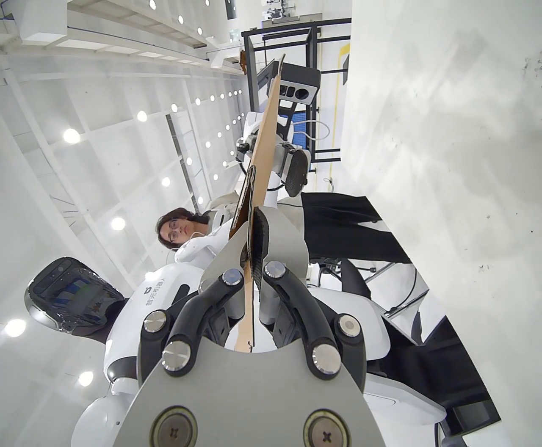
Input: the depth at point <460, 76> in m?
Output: 0.21 meters.
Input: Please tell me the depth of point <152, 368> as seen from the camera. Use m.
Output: 0.06 meters.
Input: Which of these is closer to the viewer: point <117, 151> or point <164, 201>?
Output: Point <117, 151>.
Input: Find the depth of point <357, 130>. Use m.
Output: 0.58 meters.
